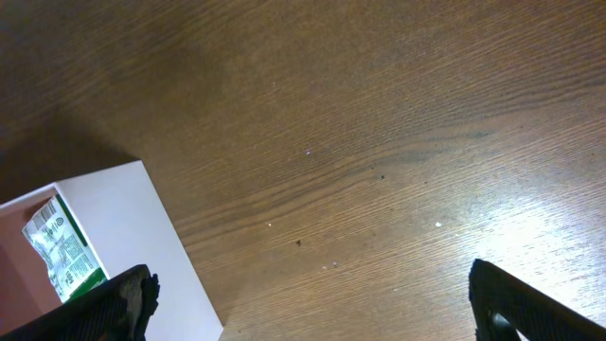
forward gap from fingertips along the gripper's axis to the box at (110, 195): 13.1 cm.
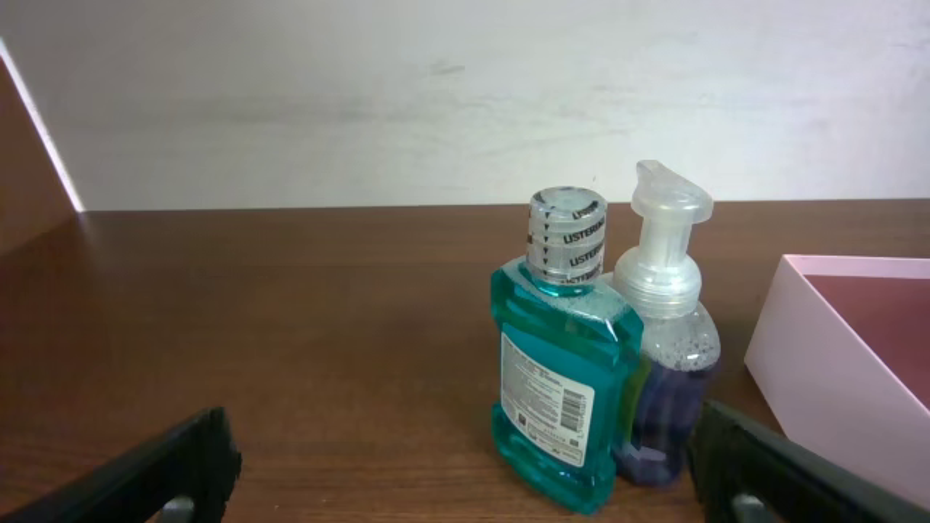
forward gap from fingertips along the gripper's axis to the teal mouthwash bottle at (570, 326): 9.6 cm.
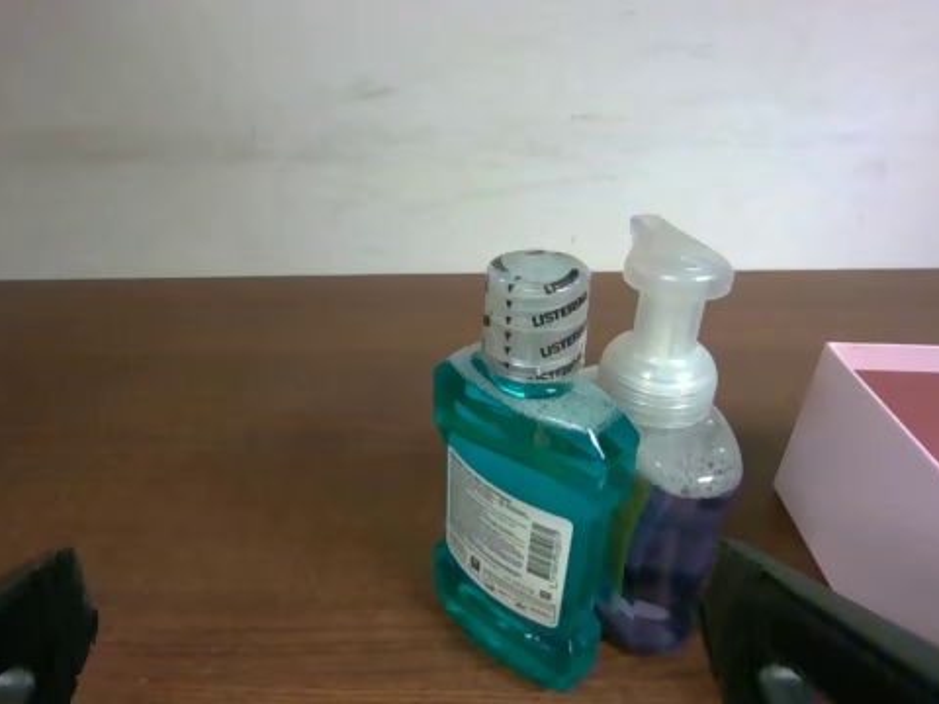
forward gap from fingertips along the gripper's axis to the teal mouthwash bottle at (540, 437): 9.6 cm.
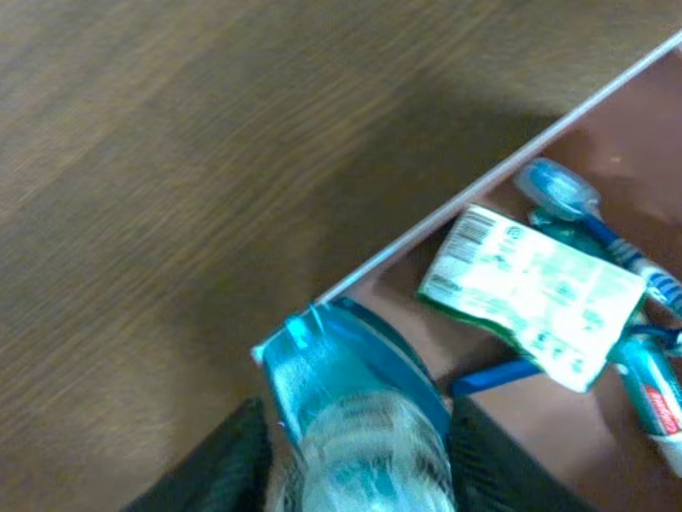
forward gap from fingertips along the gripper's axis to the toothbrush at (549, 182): 14.2 cm.
